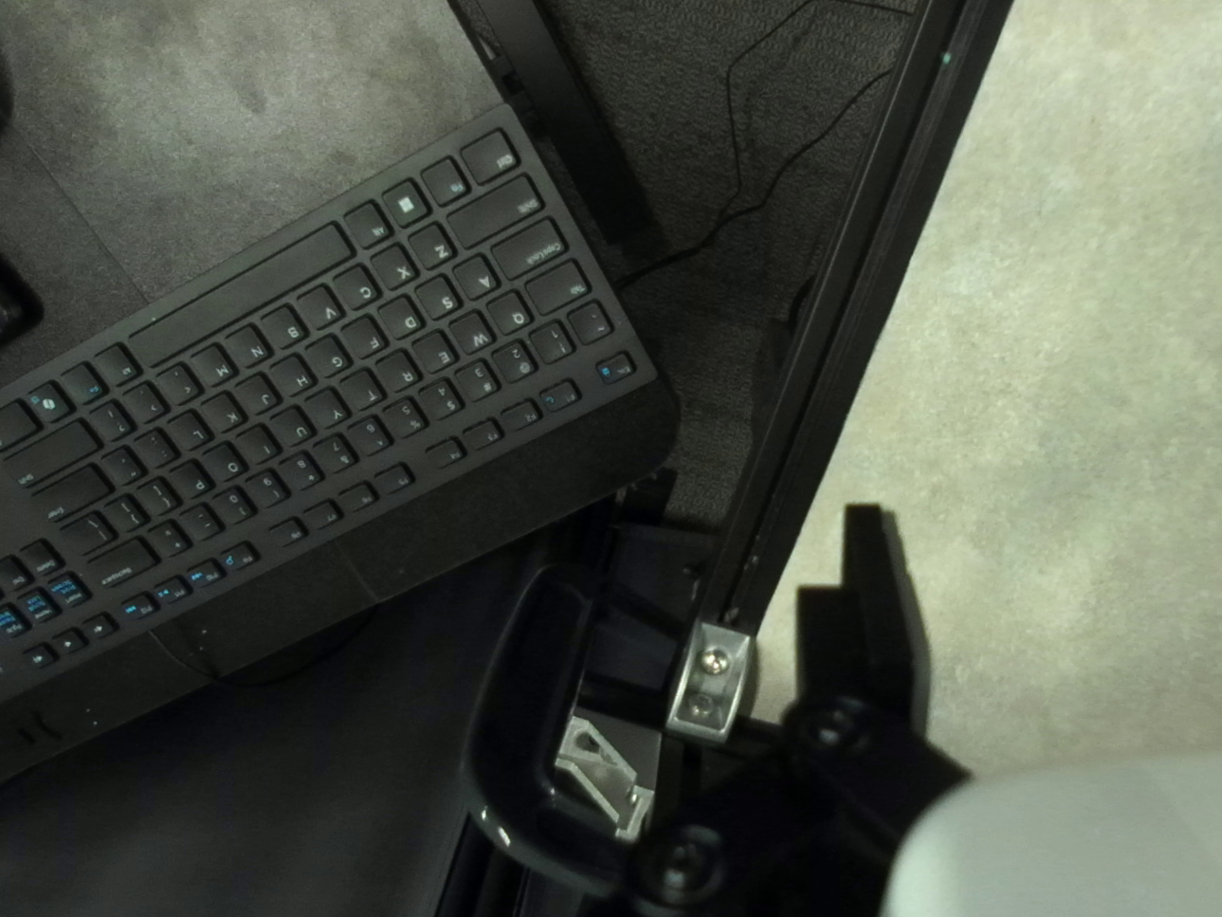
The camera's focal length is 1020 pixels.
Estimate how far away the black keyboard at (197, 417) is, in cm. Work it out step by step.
True size ≈ 12.6 cm
Endpoints: (140, 311), (277, 564)
Apparent size = √((277 - 140)² + (564 - 311)²) = 288 px
Depth = focal length · true size / apparent size = 1020 · 12.6 / 288 = 44.6 cm
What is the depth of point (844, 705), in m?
0.110
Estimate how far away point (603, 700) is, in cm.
31.3
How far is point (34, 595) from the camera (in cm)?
49.2
